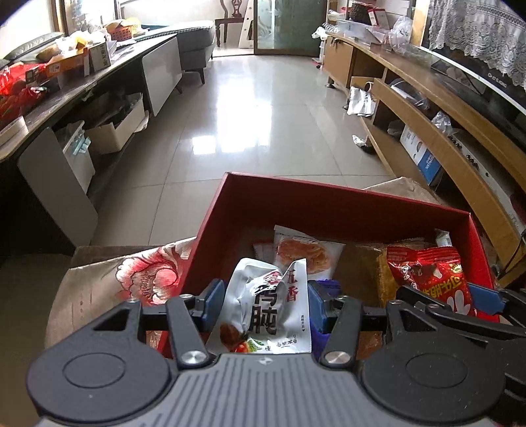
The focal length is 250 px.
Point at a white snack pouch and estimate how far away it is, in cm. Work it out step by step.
Position in the image: (293, 245)
Edge pixels: (274, 246), (336, 265)
Apparent size = √((336 − 274)² + (265 − 246)²) = 65 px
Real size ≈ 5.7 cm
Distance = focal length × real size / apparent size = 250 × 5.7 / 65 = 21.9 cm
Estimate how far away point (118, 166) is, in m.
0.60
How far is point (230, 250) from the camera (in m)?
0.24
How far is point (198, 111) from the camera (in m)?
1.06
